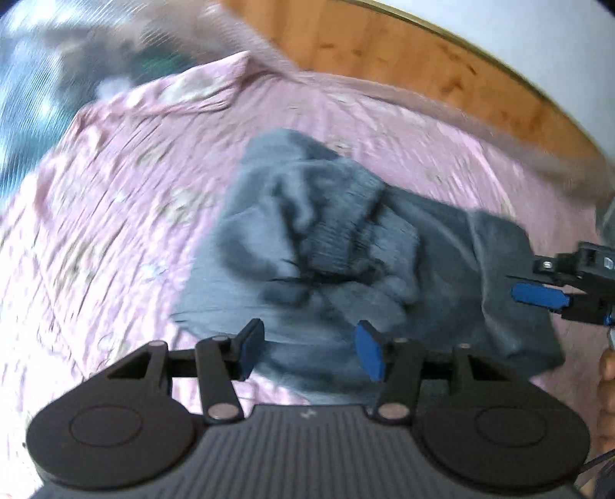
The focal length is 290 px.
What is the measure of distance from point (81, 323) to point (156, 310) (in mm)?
91

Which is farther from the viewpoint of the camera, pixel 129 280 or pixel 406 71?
pixel 406 71

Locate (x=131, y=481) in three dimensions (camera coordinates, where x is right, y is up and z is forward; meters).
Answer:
(-0.034, -0.040, 0.034)

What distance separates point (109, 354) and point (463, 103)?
0.768 meters

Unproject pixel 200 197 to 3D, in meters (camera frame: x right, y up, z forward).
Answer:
(-0.128, 0.082, 0.304)

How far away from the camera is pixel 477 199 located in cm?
44.1

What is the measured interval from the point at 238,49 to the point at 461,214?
0.526m

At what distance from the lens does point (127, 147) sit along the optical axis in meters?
0.326

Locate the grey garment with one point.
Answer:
[346, 269]

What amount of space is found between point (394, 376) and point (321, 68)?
24.75 inches

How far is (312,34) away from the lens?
439mm

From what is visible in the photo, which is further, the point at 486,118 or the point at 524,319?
the point at 486,118

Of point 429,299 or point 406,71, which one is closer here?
point 429,299

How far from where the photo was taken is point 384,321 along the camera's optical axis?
0.270 meters

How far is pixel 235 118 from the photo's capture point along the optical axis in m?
0.402

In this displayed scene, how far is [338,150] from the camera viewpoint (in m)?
0.406

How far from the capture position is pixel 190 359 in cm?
8.8

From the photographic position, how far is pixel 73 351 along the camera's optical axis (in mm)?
200
